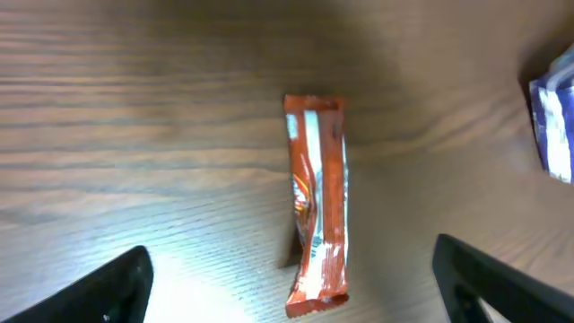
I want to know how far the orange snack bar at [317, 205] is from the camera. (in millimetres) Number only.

221

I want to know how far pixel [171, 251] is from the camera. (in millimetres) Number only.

218

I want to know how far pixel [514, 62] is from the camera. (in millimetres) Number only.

338

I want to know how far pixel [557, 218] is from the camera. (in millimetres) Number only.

388

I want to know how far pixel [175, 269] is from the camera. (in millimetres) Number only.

220

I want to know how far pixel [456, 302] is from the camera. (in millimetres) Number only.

84

